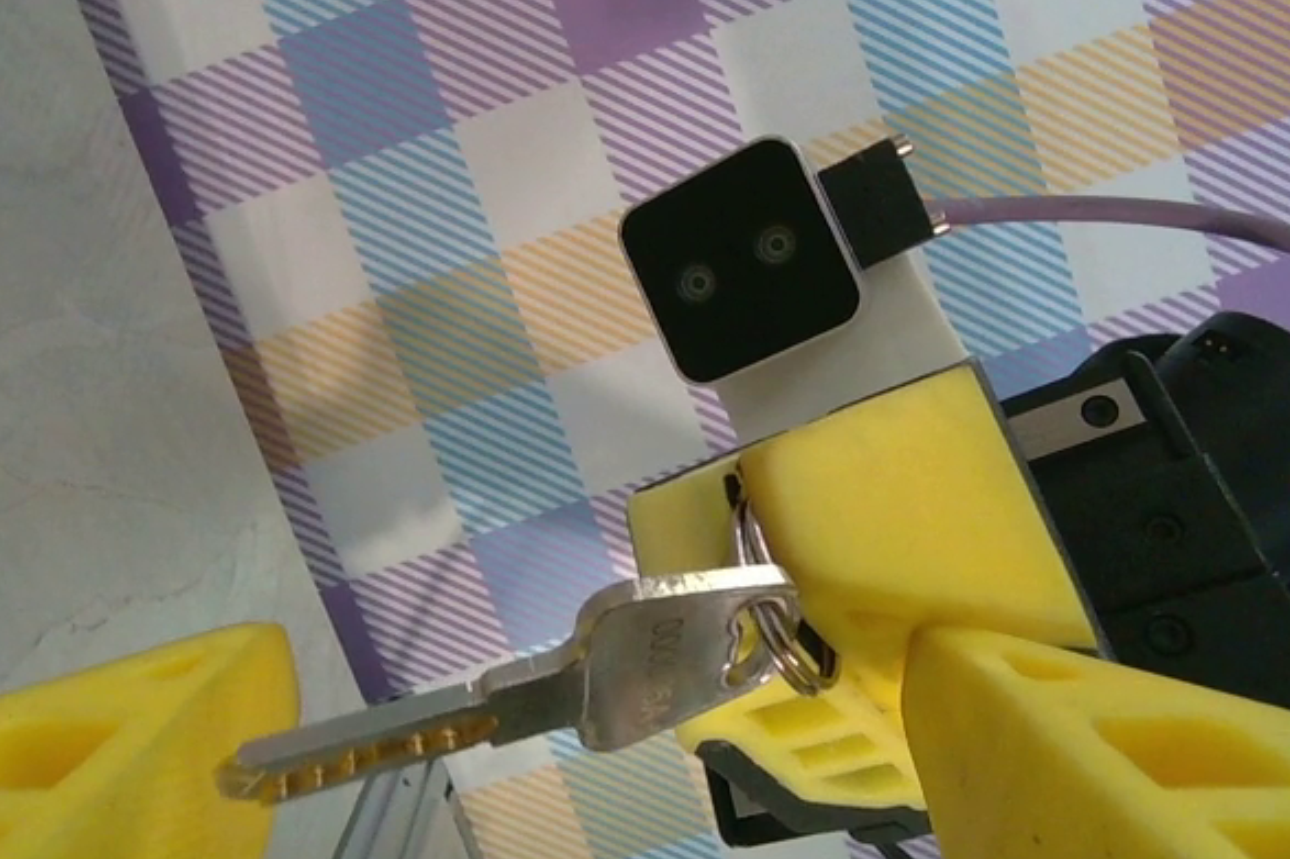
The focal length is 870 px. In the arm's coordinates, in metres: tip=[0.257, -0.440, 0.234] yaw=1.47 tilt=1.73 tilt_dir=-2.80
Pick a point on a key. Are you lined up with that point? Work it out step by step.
Key: at (653, 655)
Going straight down, the gripper lands at: (601, 672)
Gap right in the image ≈ -0.003 m
Gap up in the image ≈ -0.011 m
Image right, in the arm's axes = (cos(yaw), sin(yaw)) = (cos(1.47), sin(1.47)) = (0.101, 0.995)
Image up, in the arm's axes = (-sin(yaw), cos(yaw)) = (-0.995, 0.101)
Move = gap right · image right + gap up · image up = -0.003 · (0.101, 0.995) + (-0.011) · (-0.995, 0.101) = (0.011, -0.004) m
Target = tip + move = (0.257, -0.440) + (0.011, -0.004) = (0.268, -0.444) m
Length of the move = √(0.011² + (-0.004)²) = 0.012 m
Lined up (within 0.02 m)? 0.012 < 0.02, so yes
